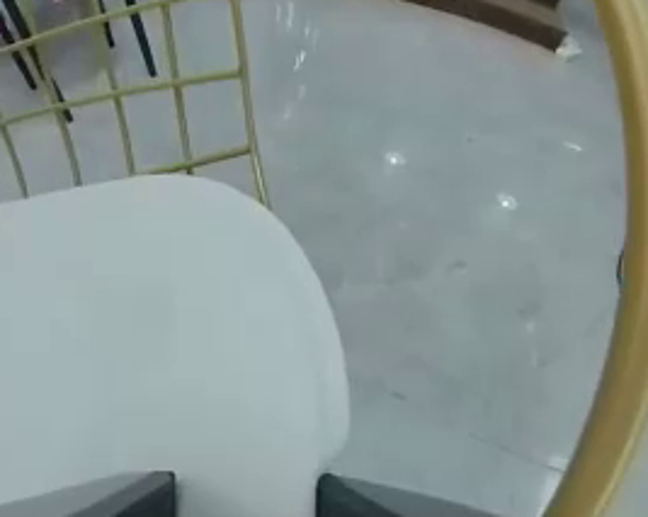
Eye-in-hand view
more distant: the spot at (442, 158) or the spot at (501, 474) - the spot at (442, 158)
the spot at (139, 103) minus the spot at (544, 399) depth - 33 cm
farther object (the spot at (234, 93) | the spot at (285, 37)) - the spot at (285, 37)
